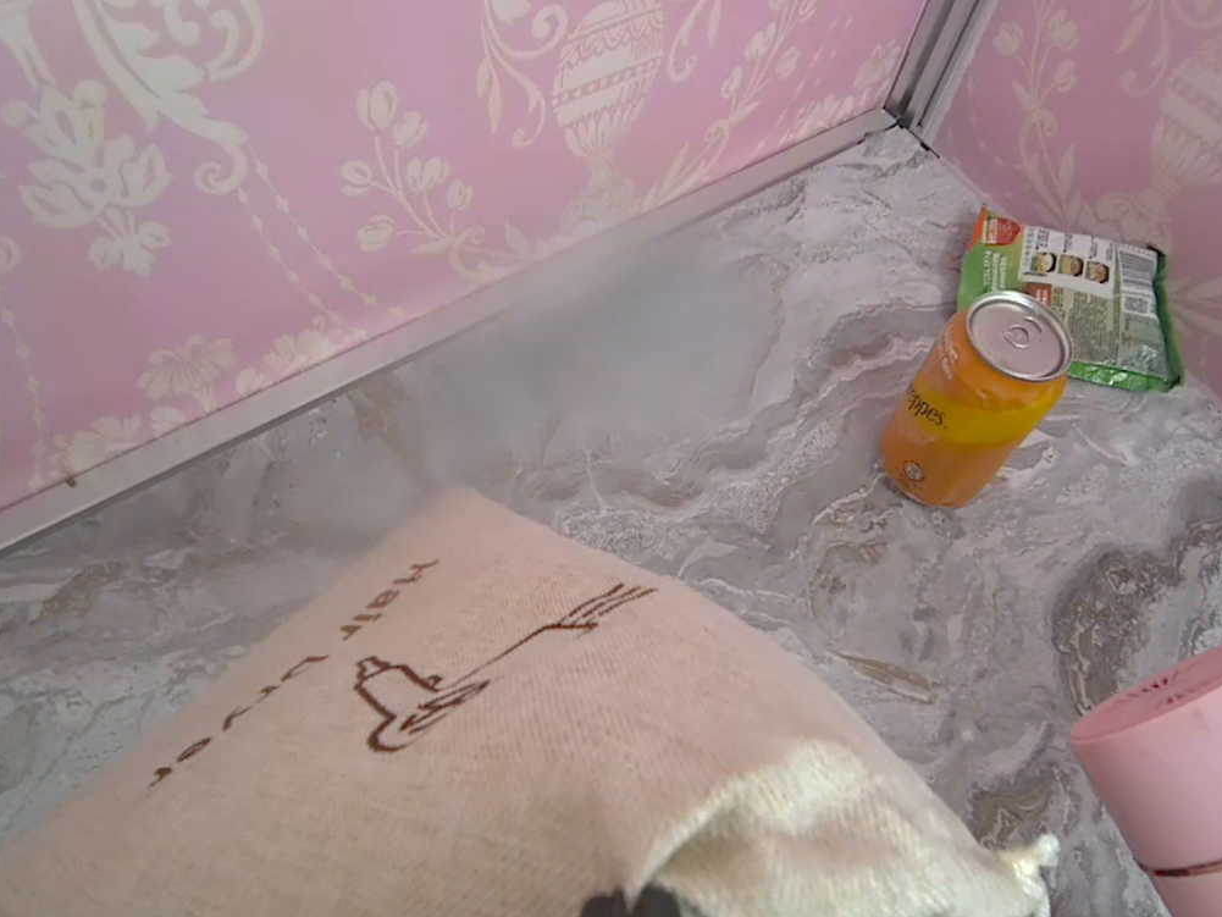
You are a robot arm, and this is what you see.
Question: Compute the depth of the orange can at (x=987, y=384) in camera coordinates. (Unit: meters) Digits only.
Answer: 0.403

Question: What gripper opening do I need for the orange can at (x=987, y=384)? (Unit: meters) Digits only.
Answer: 0.061

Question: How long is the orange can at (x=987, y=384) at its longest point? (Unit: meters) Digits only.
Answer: 0.117

